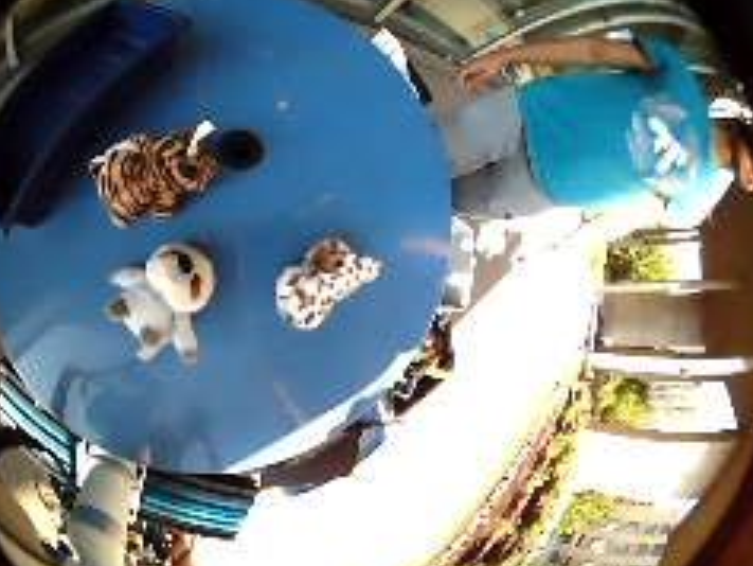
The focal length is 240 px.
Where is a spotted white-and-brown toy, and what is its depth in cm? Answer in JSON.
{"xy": [325, 281], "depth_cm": 33.7}
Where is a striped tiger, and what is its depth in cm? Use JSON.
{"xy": [150, 173], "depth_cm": 22.4}
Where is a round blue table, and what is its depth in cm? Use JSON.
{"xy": [341, 131], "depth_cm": 43.7}
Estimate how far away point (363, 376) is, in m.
0.454
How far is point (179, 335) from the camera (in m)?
0.251
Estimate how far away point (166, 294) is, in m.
0.237
